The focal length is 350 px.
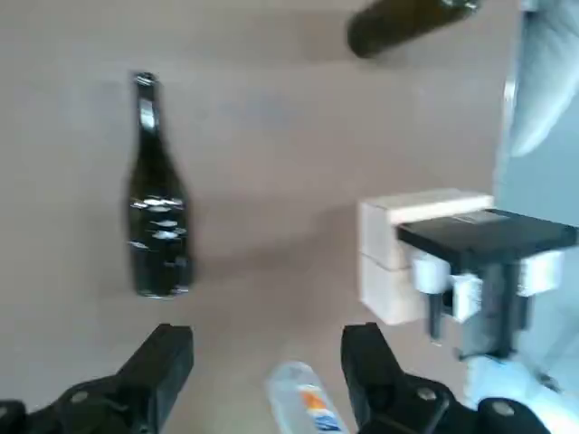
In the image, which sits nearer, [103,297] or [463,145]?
[103,297]

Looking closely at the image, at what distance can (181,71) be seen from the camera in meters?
0.492

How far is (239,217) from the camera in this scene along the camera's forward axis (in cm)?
56.4

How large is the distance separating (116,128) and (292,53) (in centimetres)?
28.1

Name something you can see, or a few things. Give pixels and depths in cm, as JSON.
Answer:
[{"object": "brown desk", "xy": [272, 164], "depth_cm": 56.2}]

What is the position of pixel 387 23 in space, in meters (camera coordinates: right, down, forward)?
(0.124, -0.257, 0.453)

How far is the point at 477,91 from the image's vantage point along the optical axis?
64.8 centimetres

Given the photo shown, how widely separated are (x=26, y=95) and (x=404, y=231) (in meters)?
0.541

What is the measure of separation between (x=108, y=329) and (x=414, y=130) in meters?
0.611

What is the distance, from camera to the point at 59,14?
0.436 meters

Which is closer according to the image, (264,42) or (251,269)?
(264,42)

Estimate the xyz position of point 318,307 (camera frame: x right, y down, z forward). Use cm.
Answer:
(4.9, 16.1, 64.7)

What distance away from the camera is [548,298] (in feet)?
6.412

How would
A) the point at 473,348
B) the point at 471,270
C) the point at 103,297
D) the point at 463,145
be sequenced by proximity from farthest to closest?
the point at 463,145 → the point at 103,297 → the point at 473,348 → the point at 471,270

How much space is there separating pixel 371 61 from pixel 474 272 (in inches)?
14.53

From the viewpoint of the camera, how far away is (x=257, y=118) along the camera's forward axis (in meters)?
0.538

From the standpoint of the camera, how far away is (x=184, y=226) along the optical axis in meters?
0.478

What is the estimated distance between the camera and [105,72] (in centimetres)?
46.4
